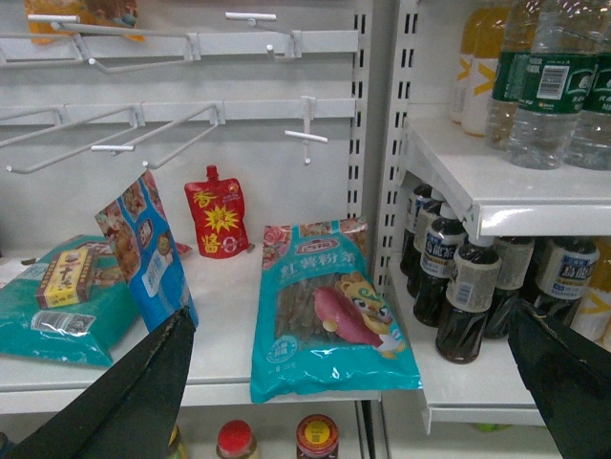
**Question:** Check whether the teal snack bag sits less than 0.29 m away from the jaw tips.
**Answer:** No.

